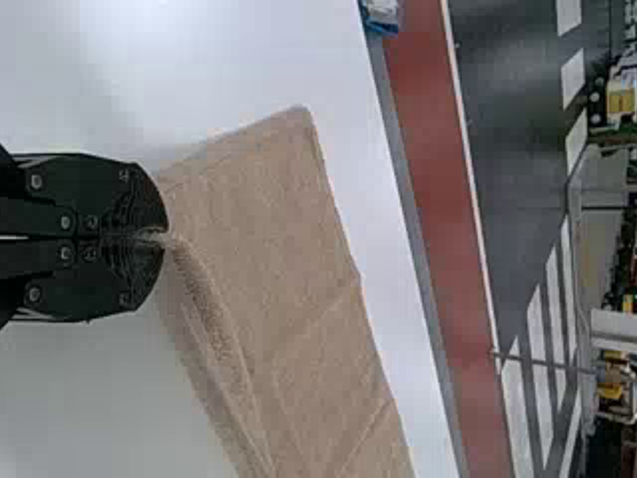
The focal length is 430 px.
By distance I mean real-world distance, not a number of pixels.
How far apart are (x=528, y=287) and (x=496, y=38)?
2.430 m

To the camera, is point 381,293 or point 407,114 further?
point 407,114

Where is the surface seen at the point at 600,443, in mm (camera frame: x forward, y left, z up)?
(7722, -5023, -3643)

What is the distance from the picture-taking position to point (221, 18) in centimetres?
36.4

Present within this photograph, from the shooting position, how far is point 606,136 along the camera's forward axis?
23.896 feet

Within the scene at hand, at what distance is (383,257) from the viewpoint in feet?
1.839

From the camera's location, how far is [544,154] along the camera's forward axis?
4912 millimetres

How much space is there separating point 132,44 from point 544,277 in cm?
543.0

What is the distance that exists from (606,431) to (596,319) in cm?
264.2

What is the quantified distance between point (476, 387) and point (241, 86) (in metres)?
3.361

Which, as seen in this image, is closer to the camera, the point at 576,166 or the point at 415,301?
the point at 415,301

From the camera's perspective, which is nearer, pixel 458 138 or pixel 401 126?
pixel 401 126

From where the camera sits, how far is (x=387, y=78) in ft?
7.013

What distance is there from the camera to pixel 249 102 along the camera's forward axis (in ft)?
1.279

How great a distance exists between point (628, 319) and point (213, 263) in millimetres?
7819

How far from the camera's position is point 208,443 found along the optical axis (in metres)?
0.341

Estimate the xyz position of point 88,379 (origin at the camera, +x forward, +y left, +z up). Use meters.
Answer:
(0.276, 0.149, -0.091)

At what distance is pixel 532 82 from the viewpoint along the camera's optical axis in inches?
176.68

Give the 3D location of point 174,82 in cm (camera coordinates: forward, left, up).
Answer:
(33.2, 11.2, 12.2)

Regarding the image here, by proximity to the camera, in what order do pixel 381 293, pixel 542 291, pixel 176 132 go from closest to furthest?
1. pixel 176 132
2. pixel 381 293
3. pixel 542 291

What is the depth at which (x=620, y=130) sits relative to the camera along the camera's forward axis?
7.282m

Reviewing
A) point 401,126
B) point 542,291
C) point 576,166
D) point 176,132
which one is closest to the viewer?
point 176,132

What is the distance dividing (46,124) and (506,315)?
408.4cm
